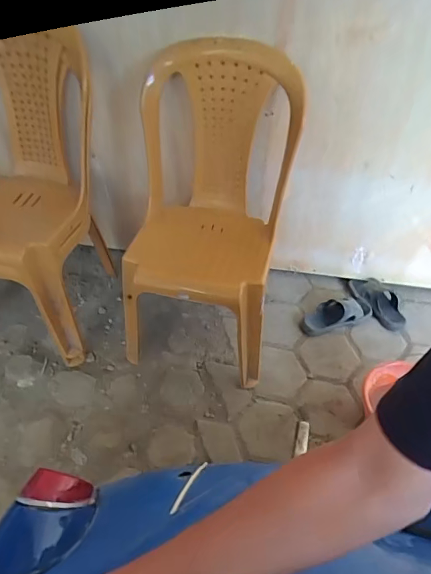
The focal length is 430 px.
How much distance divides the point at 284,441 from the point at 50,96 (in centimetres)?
119.4

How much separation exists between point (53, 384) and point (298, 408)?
76.4 cm

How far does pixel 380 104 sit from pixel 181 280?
0.697 m

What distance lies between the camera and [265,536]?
0.328 m

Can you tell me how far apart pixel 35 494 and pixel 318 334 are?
1.075m

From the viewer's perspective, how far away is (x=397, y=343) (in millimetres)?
1492

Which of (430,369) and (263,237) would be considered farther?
(263,237)

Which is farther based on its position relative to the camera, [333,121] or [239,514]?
[333,121]

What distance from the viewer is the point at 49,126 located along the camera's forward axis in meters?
1.245

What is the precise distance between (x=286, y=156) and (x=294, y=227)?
0.761 ft

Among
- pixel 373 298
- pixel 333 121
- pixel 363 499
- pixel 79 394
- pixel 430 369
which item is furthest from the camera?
pixel 373 298

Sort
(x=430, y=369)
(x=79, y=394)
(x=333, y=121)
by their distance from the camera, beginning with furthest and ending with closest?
(x=79, y=394) > (x=333, y=121) > (x=430, y=369)

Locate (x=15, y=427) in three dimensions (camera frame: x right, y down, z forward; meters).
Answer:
(-0.578, 0.408, 1.259)

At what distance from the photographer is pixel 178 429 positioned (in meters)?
1.291

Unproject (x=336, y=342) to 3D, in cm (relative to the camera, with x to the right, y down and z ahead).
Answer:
(41.5, 19.2, 149.2)

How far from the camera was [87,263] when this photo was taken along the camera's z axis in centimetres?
171.6

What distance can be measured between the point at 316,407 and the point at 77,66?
116.8cm

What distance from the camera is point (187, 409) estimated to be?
1.351m

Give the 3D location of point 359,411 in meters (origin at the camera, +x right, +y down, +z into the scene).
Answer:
(0.439, 0.380, 1.323)

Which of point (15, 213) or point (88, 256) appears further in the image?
point (88, 256)

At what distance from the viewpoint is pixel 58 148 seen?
51.12 inches

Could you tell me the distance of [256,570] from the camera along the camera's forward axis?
327mm

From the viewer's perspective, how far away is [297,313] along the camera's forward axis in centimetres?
156.1
